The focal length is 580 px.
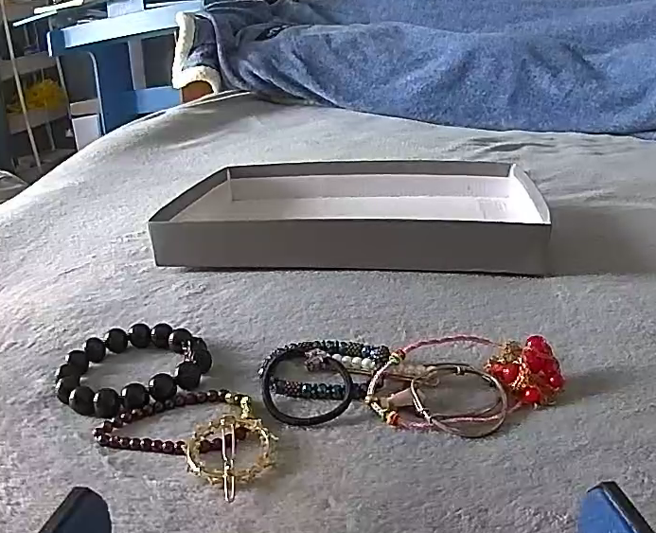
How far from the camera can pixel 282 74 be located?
1195mm

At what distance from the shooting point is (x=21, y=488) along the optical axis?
21.4 cm

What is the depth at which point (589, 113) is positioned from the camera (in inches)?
38.39

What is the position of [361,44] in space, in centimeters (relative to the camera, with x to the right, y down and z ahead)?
(6.8, -47.5, 117.6)

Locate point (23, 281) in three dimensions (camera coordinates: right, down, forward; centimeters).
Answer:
(-25.8, 0.7, 44.7)

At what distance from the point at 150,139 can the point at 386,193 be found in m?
0.473

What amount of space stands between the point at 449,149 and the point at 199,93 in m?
0.707

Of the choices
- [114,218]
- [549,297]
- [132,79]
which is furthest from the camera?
[132,79]

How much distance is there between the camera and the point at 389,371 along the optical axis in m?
0.277

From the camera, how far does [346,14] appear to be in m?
1.402

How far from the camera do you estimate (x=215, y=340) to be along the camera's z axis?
1.089 ft

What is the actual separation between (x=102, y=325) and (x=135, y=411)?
114mm

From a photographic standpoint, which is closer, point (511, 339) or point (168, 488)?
point (168, 488)

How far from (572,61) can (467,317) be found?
2.924 feet

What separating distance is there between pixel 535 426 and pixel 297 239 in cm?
21.9

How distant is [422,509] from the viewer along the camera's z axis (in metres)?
0.198

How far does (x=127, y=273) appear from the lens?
0.441 meters

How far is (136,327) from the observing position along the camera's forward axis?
33.2 cm

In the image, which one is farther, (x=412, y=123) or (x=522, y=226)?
(x=412, y=123)

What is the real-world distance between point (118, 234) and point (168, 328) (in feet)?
0.767

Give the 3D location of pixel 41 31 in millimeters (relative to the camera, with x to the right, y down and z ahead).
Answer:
(-1137, -969, 2002)

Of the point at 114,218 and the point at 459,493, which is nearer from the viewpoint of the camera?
the point at 459,493

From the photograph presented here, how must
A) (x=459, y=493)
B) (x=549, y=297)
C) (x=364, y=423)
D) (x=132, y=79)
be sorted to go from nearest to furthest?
(x=459, y=493) < (x=364, y=423) < (x=549, y=297) < (x=132, y=79)
